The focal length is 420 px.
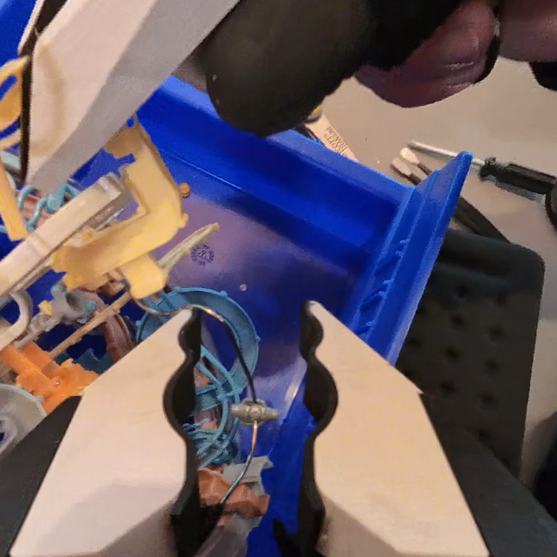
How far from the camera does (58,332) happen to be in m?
0.19

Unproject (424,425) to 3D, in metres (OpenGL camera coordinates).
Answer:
(0.029, -0.030, -0.082)

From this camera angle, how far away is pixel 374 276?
23.3cm

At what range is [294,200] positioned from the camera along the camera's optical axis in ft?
0.92

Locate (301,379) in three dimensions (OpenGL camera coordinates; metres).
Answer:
(0.014, -0.064, -0.251)

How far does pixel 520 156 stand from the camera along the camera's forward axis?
13.79 inches

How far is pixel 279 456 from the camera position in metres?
0.20

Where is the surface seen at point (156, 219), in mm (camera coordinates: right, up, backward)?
(-34, 15, -117)

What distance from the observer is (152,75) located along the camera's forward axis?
89mm

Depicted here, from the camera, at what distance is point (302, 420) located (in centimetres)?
20.9

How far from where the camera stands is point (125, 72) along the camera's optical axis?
0.09 metres

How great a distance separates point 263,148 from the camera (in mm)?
260
